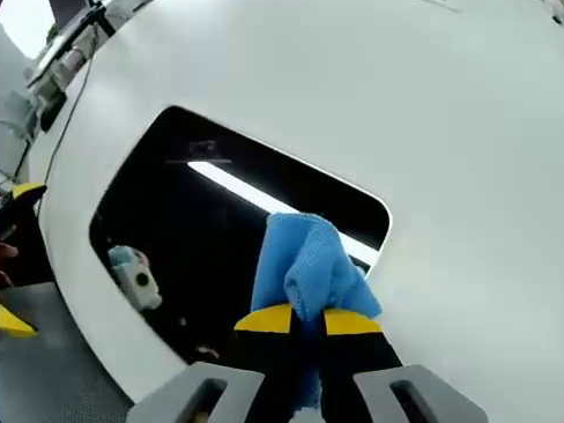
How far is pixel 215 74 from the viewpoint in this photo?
0.214 m

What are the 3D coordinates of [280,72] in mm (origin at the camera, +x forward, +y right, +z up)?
(195, -3, 125)

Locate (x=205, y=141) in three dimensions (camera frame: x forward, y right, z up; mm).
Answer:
(184, -62, 55)

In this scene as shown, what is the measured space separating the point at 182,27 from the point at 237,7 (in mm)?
96

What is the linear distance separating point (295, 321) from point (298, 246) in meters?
0.038

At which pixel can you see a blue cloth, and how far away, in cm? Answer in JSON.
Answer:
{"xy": [308, 261], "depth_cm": 10.6}

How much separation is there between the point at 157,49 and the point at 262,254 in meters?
0.353

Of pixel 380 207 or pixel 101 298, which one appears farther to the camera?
pixel 101 298

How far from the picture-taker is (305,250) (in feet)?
0.368

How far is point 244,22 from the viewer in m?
0.241

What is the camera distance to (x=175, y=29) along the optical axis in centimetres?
28.5

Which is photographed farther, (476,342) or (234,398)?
(476,342)

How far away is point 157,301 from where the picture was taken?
6.12 inches

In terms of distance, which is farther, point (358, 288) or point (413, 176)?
point (413, 176)

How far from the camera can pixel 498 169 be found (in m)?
0.129

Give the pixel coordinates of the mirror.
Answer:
[190,227]

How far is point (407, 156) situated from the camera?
149 millimetres

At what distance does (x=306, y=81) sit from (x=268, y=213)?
0.119m

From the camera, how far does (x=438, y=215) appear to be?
13.4cm
